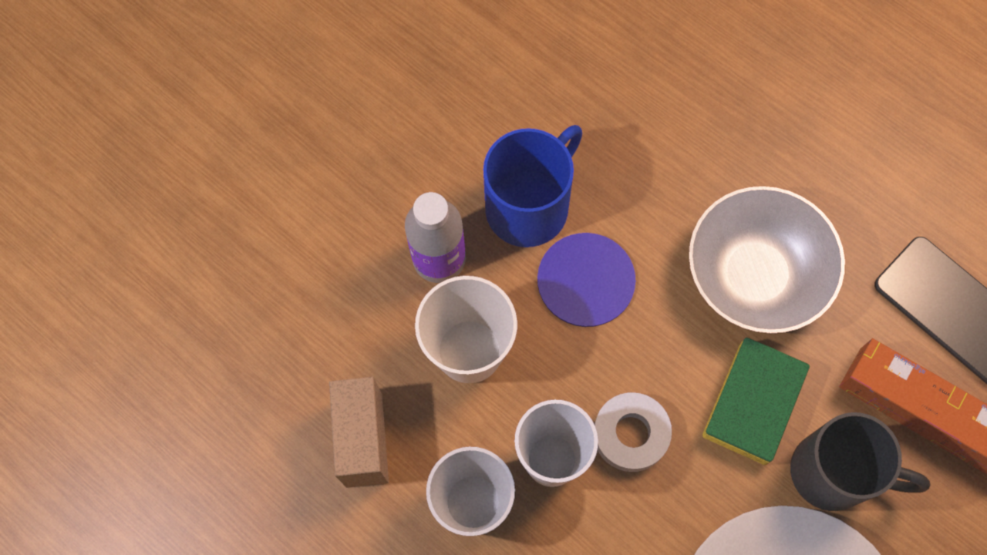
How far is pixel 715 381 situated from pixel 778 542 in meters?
0.156

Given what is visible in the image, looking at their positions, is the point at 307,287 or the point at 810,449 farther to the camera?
the point at 307,287

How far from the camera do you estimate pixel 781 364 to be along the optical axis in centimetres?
106.3

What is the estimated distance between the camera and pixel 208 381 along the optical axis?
1091 mm

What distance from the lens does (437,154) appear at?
1.160 m

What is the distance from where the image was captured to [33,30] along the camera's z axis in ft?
3.968

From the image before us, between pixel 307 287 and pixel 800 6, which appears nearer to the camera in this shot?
pixel 307 287

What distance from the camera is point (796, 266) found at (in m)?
1.114

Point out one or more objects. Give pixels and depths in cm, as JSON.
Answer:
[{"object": "cup", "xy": [470, 491], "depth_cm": 105.2}, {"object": "box", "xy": [358, 432], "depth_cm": 99.9}]

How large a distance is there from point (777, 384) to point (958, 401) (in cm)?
15.9

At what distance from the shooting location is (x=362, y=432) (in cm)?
99.8

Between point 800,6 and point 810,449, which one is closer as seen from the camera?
point 810,449

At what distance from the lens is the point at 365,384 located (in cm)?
101.2

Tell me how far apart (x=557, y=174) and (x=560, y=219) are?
0.175 feet

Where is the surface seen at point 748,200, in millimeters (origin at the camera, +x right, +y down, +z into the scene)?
(245, -74, 1107)

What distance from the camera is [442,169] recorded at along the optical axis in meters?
1.155

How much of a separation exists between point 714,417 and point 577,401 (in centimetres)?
12.7

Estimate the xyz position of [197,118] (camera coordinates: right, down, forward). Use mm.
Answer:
(-302, -162, 1176)
